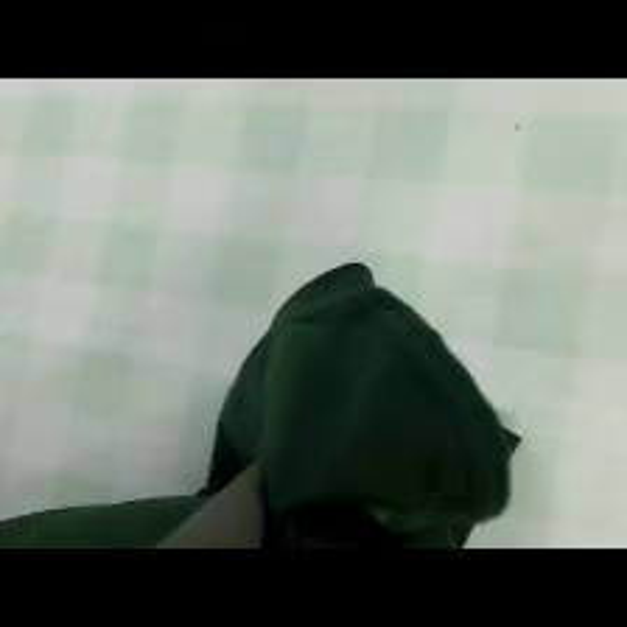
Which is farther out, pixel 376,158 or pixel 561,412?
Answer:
Pixel 376,158
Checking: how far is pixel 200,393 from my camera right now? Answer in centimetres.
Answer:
37.1 cm
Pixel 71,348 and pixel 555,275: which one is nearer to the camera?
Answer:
Pixel 555,275
